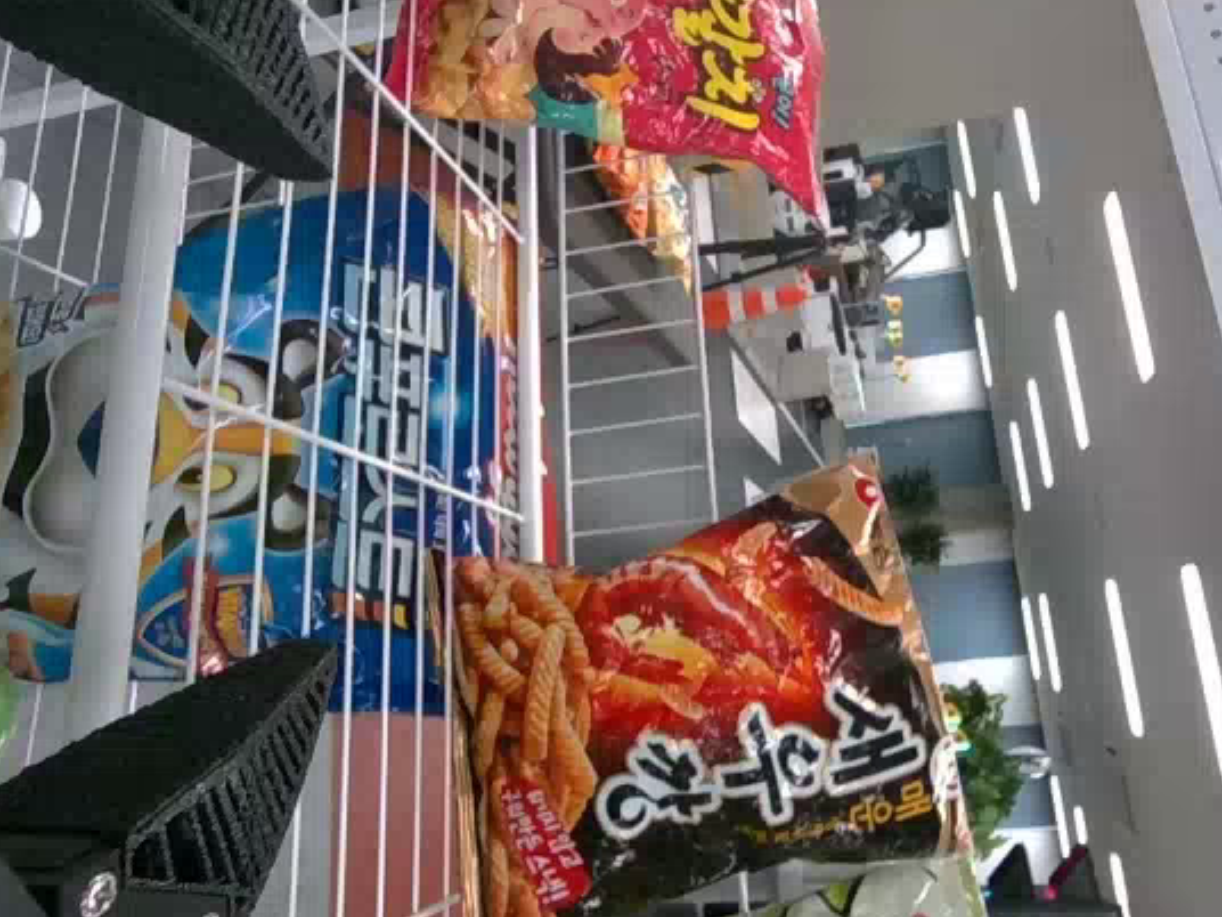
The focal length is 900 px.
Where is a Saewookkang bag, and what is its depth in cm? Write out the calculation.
Position in the image: (701, 712)
Edge pixels: (473, 762), (925, 649)
Size in pixels = sqrt((925 - 473)^2 + (762 - 649)^2) = 466 px
Actual size ≈ 19.2 cm
Distance from the camera = focal length * actual size / size in pixels = 900 * 19.2 / 466 = 37.1 cm
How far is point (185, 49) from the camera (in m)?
0.13
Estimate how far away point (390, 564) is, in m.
0.42
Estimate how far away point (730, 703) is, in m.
0.35
